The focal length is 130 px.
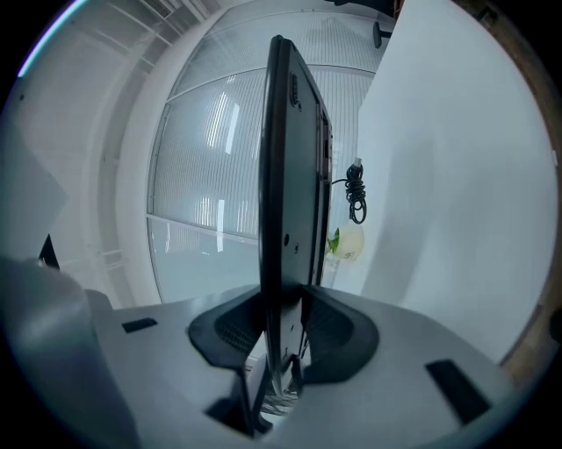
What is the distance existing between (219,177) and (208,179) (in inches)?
2.99

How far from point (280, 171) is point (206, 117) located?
3.155 feet

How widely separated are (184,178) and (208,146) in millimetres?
263

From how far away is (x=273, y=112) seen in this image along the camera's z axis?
0.059 meters

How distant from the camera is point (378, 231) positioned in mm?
279

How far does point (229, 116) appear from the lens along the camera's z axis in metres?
0.603

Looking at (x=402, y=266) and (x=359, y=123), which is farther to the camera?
(x=359, y=123)

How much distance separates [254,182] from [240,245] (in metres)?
0.340

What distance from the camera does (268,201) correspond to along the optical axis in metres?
0.065

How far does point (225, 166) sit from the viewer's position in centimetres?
65.2

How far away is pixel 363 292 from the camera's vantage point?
0.918 ft

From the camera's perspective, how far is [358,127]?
49.2 cm

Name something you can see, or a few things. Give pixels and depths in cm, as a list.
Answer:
- keyboard (288, 202): 7.3 cm

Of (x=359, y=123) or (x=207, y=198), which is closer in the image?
(x=359, y=123)

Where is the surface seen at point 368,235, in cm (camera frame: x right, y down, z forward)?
(23.9, 4.1, 33.6)

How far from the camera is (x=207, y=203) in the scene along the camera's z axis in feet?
2.303

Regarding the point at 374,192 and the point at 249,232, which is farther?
the point at 249,232

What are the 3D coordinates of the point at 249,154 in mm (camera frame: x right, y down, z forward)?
(-171, -336, 618)
